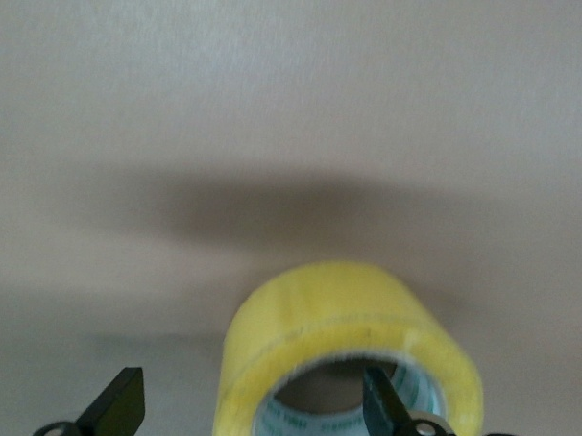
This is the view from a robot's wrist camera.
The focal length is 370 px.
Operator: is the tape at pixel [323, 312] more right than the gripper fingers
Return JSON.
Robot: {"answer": true}
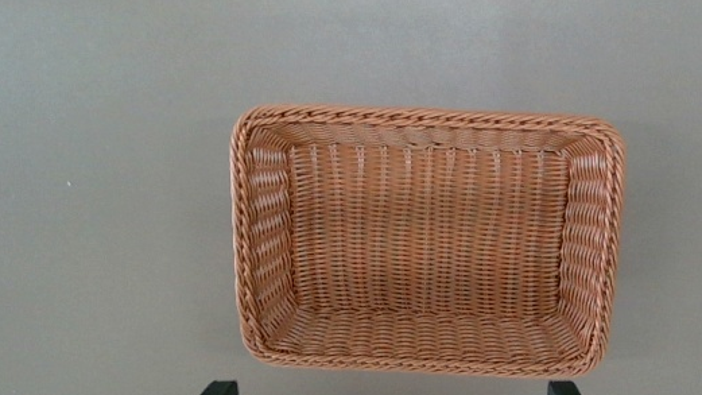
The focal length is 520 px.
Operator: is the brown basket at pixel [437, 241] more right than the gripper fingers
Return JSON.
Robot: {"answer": true}
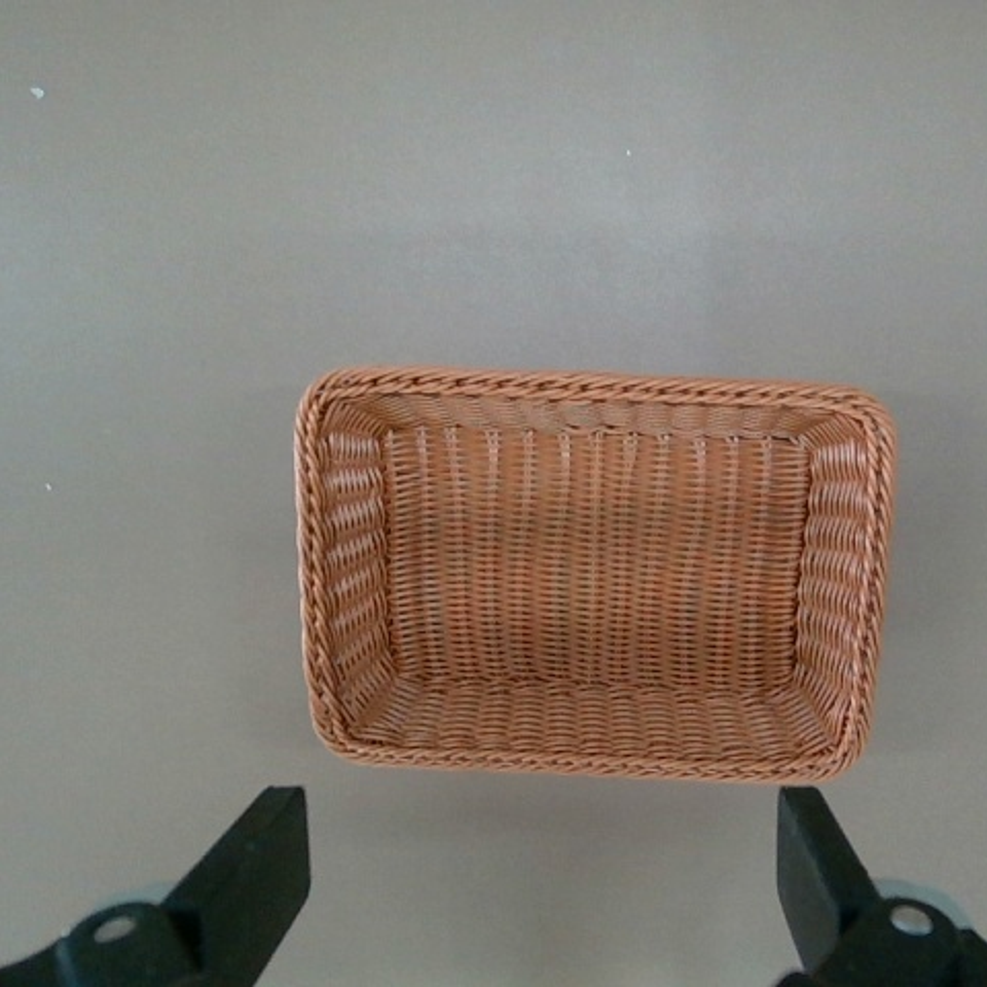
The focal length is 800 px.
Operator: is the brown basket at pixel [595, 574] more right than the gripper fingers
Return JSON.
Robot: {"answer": true}
